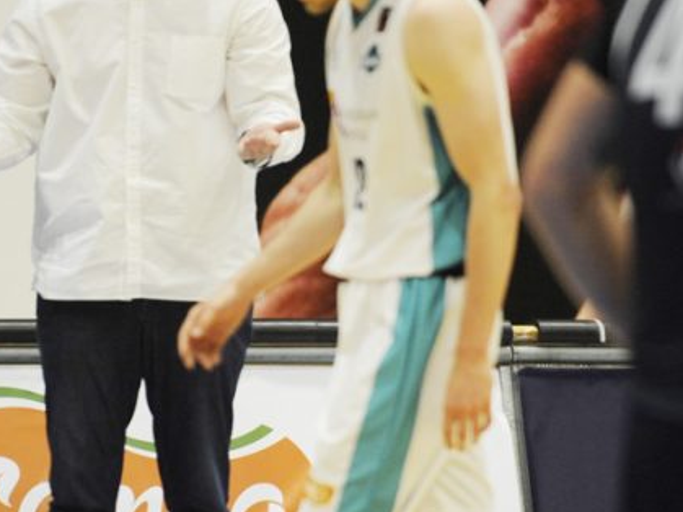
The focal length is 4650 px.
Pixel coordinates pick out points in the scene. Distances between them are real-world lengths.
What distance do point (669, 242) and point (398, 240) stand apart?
3.51 metres

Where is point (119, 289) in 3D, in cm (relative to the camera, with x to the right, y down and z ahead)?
(-55, 8, 1162)

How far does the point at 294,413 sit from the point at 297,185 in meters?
10.6

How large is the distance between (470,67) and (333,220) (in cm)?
61

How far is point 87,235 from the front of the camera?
38.3ft

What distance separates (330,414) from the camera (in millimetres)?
8694

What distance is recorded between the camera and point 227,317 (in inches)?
357

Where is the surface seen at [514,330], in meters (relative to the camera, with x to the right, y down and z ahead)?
(0.52, 0.22, 13.98)

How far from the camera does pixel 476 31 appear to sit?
8.56 metres

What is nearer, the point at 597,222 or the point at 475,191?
the point at 597,222

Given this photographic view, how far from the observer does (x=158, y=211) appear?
11731 mm

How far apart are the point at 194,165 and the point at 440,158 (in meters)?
3.21

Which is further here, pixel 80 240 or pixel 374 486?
pixel 80 240

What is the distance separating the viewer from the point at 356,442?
8561 millimetres

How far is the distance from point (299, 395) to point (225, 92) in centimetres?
190

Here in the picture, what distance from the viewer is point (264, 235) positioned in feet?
79.4

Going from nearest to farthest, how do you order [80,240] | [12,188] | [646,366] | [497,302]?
1. [646,366]
2. [497,302]
3. [80,240]
4. [12,188]

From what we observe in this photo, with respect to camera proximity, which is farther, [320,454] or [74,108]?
[74,108]

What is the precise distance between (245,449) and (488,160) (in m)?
5.21

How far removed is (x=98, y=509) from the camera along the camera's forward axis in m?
11.6

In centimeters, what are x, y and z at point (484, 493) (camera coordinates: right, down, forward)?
(27, 45, 877)

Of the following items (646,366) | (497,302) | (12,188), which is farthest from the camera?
(12,188)

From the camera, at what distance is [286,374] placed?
1375cm
